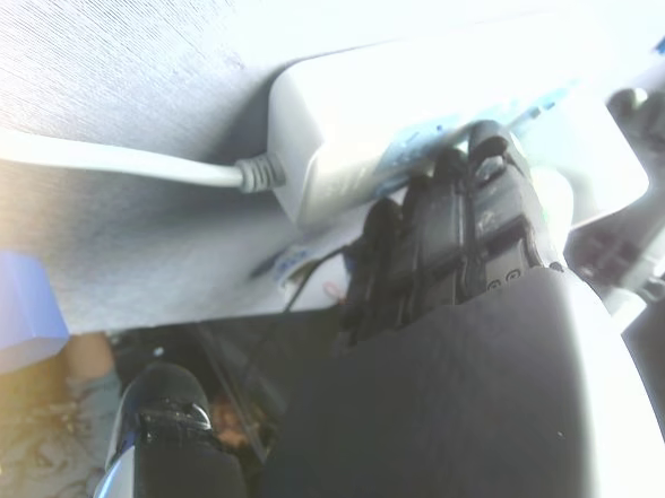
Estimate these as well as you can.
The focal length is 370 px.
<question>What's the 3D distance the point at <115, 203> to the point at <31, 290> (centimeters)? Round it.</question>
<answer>~4 cm.</answer>
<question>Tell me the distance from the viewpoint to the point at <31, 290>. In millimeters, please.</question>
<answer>~138 mm.</answer>
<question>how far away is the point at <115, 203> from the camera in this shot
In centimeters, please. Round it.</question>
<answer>~15 cm.</answer>
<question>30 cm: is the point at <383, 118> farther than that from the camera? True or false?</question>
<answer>False.</answer>
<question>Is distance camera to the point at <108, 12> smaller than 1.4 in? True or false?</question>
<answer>False.</answer>
